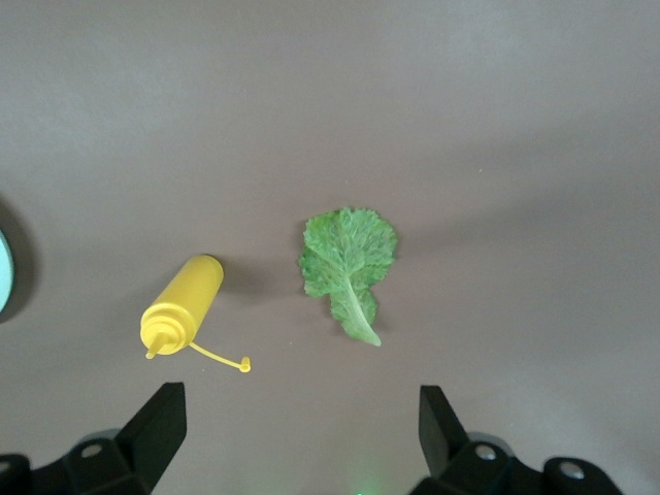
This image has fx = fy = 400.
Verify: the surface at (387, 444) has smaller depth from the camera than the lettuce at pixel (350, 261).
nope

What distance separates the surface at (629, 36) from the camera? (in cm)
42.6

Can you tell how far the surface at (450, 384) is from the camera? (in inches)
21.9

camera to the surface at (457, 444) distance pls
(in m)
0.113

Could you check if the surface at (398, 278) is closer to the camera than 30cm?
nope

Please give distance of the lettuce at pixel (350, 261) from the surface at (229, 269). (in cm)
14.5

